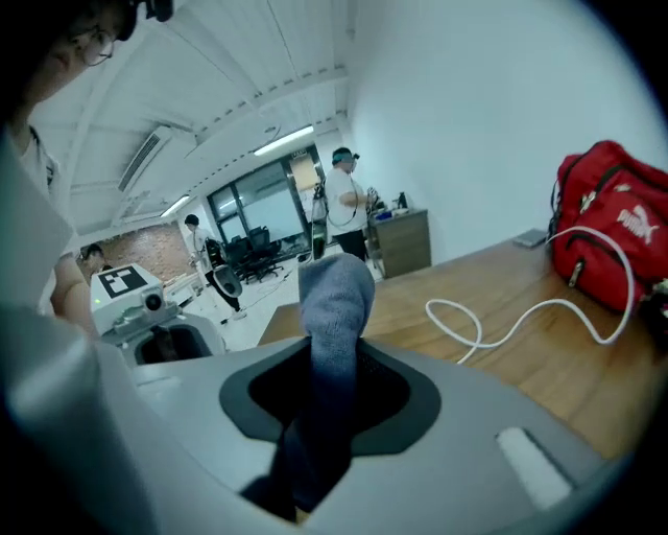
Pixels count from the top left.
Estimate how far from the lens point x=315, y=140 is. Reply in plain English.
Looks like 3.26 m.
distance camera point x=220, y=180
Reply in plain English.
Somewhere near 3.44 m.
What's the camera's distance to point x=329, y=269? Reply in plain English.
That's 0.11 m.
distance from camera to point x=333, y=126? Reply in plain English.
I'd estimate 3.02 m.
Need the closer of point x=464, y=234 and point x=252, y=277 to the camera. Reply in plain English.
Point x=464, y=234.
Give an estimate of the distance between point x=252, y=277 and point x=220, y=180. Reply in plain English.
My estimate is 2.82 m.
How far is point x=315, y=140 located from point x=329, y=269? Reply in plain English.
The distance is about 4.37 m.
